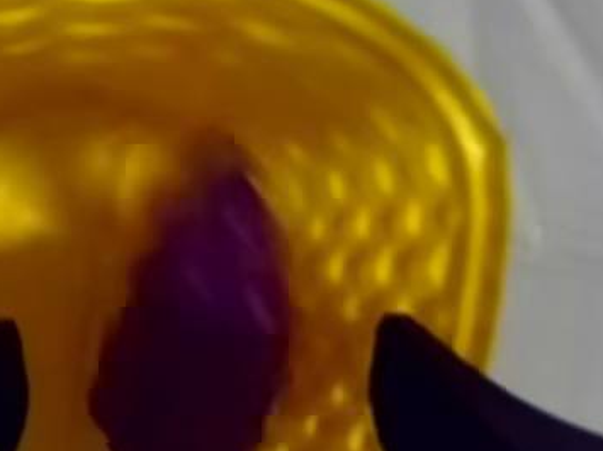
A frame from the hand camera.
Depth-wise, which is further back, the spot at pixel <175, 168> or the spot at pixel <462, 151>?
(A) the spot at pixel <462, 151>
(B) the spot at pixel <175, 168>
B
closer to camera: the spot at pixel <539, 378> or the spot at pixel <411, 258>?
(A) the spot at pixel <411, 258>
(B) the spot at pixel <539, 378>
A
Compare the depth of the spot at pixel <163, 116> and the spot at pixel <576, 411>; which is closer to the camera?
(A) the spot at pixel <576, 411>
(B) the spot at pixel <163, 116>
B
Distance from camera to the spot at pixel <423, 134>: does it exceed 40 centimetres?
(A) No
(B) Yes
A
